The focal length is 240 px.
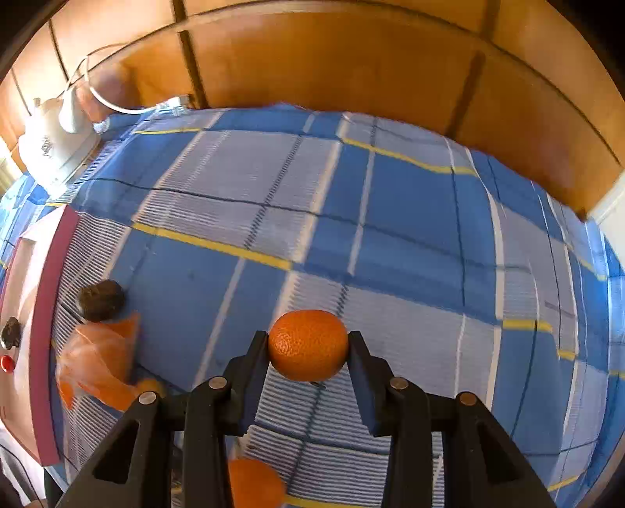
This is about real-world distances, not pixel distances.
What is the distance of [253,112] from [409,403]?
340 mm

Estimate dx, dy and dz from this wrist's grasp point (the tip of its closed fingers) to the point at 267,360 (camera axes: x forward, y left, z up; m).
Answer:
(-0.022, 0.020, -0.005)

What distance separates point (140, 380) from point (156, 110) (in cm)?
44.1

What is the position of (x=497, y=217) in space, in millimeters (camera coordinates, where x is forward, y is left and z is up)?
(171, -181, 53)

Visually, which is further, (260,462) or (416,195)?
(416,195)

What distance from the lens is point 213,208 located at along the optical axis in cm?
19.4

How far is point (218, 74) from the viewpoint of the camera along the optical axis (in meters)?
0.246

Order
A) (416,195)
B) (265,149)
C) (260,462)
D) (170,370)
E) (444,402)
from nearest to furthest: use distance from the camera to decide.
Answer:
(444,402) → (260,462) → (170,370) → (416,195) → (265,149)

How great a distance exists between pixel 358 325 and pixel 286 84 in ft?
1.038

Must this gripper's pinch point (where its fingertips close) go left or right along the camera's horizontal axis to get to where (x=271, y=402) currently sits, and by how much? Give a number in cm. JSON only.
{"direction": "left", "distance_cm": 2.3}

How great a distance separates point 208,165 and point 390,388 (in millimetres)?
249

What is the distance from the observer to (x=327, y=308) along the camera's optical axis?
0.158 m

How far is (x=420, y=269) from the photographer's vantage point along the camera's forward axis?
168mm

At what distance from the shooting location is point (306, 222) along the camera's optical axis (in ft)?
0.608

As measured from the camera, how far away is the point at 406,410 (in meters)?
0.063

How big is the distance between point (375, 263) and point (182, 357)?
0.154m

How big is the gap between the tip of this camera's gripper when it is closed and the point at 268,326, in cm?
3.6

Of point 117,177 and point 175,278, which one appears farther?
point 117,177

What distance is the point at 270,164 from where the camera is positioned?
21.5cm

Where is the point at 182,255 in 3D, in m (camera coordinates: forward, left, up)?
(0.176, 0.101, 0.014)

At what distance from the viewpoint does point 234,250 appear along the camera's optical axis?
0.176 m

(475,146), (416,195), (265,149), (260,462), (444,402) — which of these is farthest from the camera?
(475,146)

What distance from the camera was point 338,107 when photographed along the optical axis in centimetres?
27.3

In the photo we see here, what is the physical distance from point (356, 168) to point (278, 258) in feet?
0.390

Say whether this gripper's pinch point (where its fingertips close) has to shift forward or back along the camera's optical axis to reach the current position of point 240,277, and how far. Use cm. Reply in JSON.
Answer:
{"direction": "forward", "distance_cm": 3.8}

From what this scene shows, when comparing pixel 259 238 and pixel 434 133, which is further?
pixel 434 133

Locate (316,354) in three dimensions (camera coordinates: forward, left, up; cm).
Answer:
(10.1, -0.4, -3.6)
